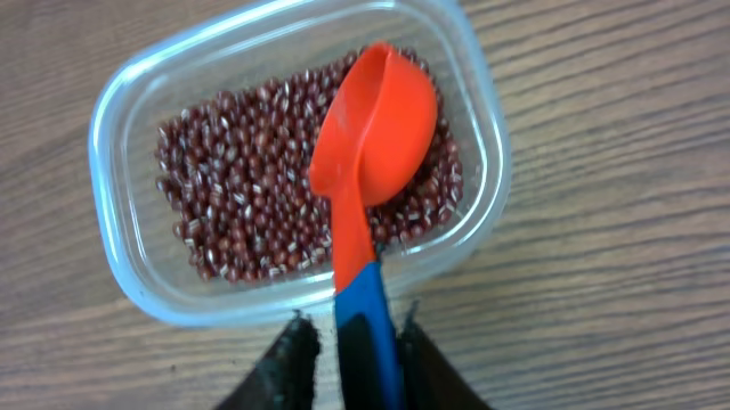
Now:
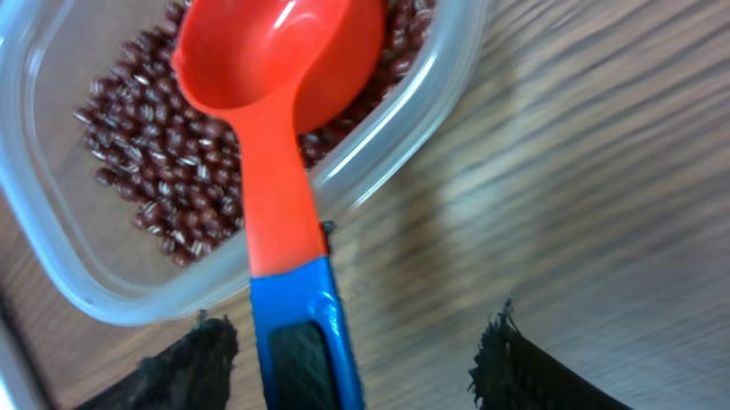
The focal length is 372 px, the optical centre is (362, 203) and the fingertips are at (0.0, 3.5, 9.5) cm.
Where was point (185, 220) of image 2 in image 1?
[218, 243]
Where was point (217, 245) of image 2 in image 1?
[243, 276]
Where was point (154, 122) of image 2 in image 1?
[222, 158]
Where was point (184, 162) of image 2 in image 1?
[235, 197]
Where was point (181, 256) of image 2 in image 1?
[207, 272]
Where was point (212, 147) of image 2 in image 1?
[261, 194]
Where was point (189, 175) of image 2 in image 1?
[235, 210]
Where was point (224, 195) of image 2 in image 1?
[256, 235]
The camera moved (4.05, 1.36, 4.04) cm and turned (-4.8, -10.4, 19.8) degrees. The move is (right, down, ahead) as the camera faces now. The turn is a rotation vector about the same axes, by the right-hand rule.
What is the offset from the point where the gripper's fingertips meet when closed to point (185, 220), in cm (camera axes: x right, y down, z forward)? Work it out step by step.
In image 1: (218, 243)
Lens distortion: small
Without the rotation = (218, 243) rotated by (4.8, 10.4, -19.8) degrees = (306, 244)
Shift in x = 306 − 185 = 121 px
Pixels from centre = 306 − 362 = -56 px
Depth = (focal length × move right − pixels from centre × move ahead) ÷ shift = (372 × 4.05 − (-56) × 4.04) ÷ 121 = (1506.6 − (-226.24)) ÷ 121 = 1732.84 ÷ 121 = 14.3 cm
Right of the camera = (x − centre x) × depth ÷ focal length = (185 − 362) × 14.3 ÷ 372 = -6.8 cm
Down from the camera = (y − centre y) × depth ÷ focal length = (220 − 203) × 14.3 ÷ 372 = 0.7 cm
From the fingertips = (right, down, depth) − fingertips = (-6.8, 0.7, 14.3) − (0.0, 3.5, 9.5) = (-6.8, -2.8, 4.8) cm
If I closed now, would that point be between the fingertips? no
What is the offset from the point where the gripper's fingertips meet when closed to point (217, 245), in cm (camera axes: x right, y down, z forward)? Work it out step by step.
In image 1: (243, 276)
Lens distortion: small
Without the rotation = (243, 276) rotated by (4.8, 10.4, -19.8) degrees = (339, 266)
Shift in x = 339 − 217 = 122 px
Pixels from centre = 339 − 362 = -23 px
Depth = (focal length × move right − pixels from centre × move ahead) ÷ shift = (372 × 4.05 − (-23) × 4.04) ÷ 122 = (1506.6 − (-92.92)) ÷ 122 = 1599.52 ÷ 122 = 13.1 cm
Right of the camera = (x − centre x) × depth ÷ focal length = (217 − 362) × 13.1 ÷ 372 = -5.1 cm
Down from the camera = (y − centre y) × depth ÷ focal length = (245 − 203) × 13.1 ÷ 372 = 1.5 cm
From the fingertips = (right, down, depth) − fingertips = (-5.1, 1.5, 13.1) − (0.0, 3.5, 9.5) = (-5.1, -2.0, 3.6) cm
If I closed now, would that point be between the fingertips? no
